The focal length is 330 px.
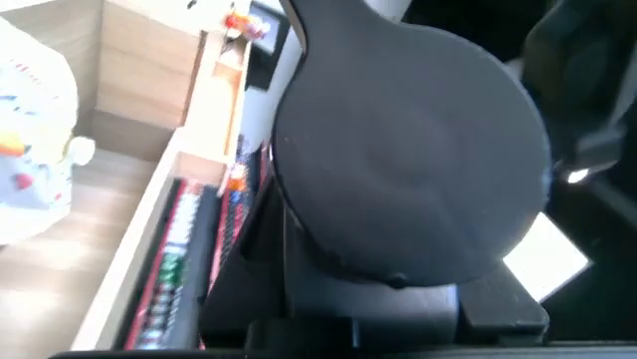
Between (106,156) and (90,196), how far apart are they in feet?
0.640

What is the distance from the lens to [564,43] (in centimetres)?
16.3

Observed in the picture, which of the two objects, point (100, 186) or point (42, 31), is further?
point (100, 186)

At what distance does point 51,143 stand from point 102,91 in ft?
1.827

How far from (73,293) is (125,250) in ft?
0.727

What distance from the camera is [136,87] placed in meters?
0.940

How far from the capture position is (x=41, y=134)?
449mm

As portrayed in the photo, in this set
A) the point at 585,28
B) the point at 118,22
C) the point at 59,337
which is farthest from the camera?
the point at 118,22

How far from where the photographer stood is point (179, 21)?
86.8cm

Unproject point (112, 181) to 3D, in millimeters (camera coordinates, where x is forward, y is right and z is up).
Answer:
(915, -578, -10)

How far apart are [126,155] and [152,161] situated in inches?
3.04

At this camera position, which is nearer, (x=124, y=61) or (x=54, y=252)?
(x=54, y=252)

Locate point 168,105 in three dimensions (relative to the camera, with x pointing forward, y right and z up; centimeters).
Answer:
(98.5, -45.2, 22.3)

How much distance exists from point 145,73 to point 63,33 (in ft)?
0.740

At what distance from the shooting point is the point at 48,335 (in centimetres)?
56.5

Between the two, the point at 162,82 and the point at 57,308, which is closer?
the point at 57,308

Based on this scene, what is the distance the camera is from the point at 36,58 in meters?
0.442

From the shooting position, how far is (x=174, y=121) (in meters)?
1.012

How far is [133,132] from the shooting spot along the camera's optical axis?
0.989 m

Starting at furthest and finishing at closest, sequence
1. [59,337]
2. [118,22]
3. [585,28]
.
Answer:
1. [118,22]
2. [59,337]
3. [585,28]

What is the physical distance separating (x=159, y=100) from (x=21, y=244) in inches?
19.79

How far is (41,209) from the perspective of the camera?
1.814ft

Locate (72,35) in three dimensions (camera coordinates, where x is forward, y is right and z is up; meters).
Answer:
(0.751, -0.571, 0.333)
